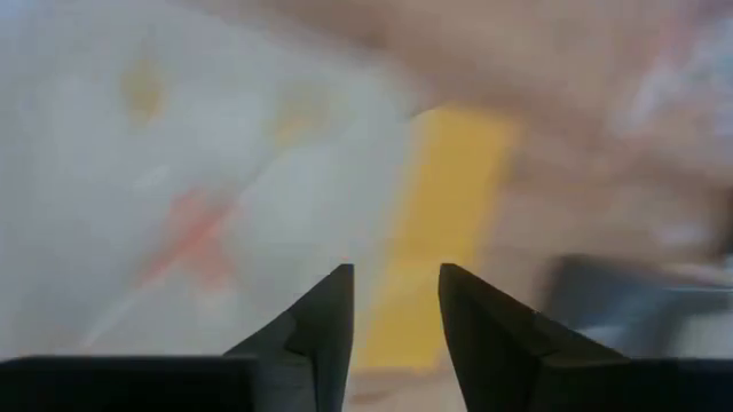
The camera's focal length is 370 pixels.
1. how far forward along the gripper's pointing direction is the blurred pink-orange toothbrush at (188, 234) relative to the finger tips
I need it in mm. Roughly is fine. Spell it out.
Eighty-one millimetres.
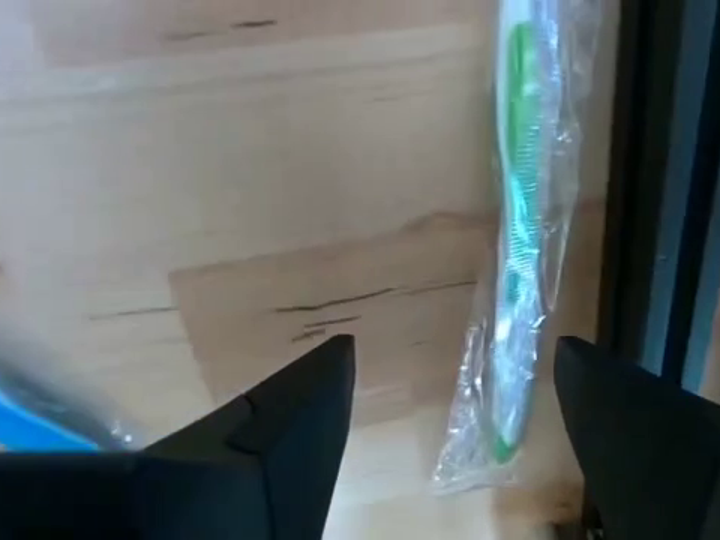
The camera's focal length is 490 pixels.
2. how far forward along the gripper's pointing direction is the wrapped green toothbrush at (519, 225) relative to the finger tips
I need it in mm. Roughly is fine. Spell it out.
Eighteen millimetres.
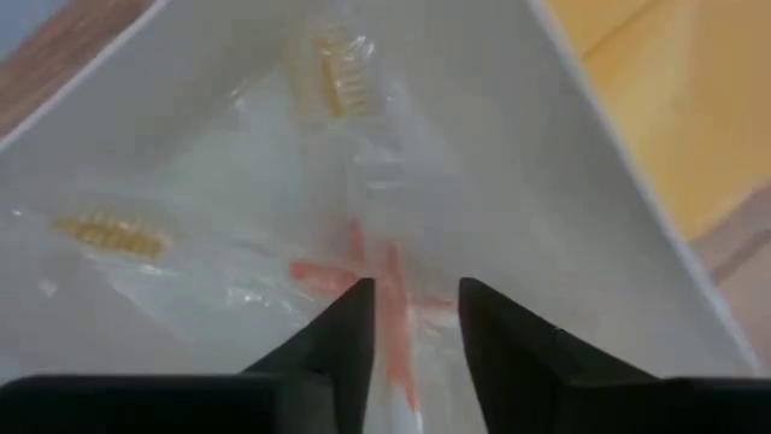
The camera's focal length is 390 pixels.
3. how far forward along the gripper's pointing direction is the white tray at (566, 144) relative to the finger tips
I need it in mm. Roughly is fine. Spell it out.
Fifty-six millimetres.
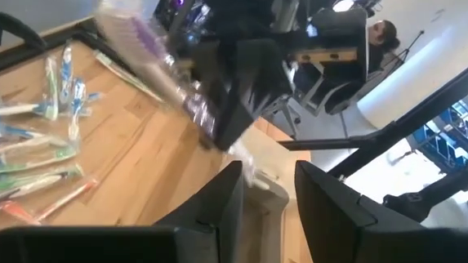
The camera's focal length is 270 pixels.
4. how far forward along the gripper's pointing direction is the group at (34, 152) relative to the finger tips
I need it in mm. Roughly is fine. Spell it out.
Two hundred fifty millimetres.
